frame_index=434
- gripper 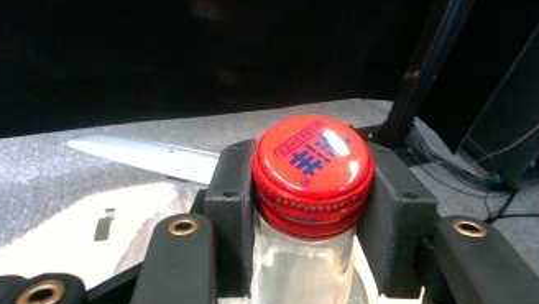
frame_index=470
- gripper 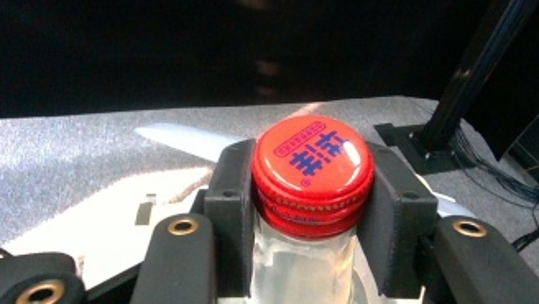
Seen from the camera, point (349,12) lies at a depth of 1.3 meters.
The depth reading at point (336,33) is 1.3 meters.
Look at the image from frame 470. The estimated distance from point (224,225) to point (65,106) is 1.5 meters.
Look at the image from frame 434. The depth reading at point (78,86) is 1.2 meters.
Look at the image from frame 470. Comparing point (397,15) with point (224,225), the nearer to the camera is point (224,225).
